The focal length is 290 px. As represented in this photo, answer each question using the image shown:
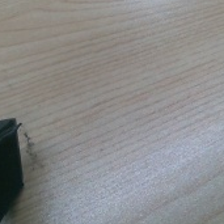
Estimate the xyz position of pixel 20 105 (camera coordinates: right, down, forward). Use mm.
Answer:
(-36, -3, 113)

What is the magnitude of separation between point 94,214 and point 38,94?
5.2cm

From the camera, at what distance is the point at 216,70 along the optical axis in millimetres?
118

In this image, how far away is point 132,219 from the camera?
0.302 feet

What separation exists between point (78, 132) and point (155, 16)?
6.7 cm

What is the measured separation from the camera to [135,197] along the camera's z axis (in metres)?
0.095

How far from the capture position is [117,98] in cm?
11.3

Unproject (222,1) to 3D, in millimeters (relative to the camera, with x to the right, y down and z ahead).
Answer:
(53, -53, 136)

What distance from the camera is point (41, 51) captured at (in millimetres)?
125

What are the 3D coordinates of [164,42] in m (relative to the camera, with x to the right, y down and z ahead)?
(0.023, -0.031, 0.125)

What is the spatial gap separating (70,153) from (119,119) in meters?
0.023

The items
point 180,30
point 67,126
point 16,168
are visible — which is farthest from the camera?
point 180,30

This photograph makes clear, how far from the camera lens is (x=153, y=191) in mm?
96

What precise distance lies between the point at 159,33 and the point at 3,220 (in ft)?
0.320

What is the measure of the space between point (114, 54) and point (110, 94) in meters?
0.020

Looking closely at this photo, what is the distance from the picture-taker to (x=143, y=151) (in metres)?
0.103

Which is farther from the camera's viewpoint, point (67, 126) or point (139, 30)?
point (139, 30)

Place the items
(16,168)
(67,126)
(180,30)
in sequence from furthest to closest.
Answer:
(180,30) → (67,126) → (16,168)

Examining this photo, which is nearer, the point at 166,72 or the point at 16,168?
the point at 16,168

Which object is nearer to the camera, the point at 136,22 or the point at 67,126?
the point at 67,126

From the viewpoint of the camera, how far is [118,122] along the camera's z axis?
0.108 metres

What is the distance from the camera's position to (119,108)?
0.364 feet
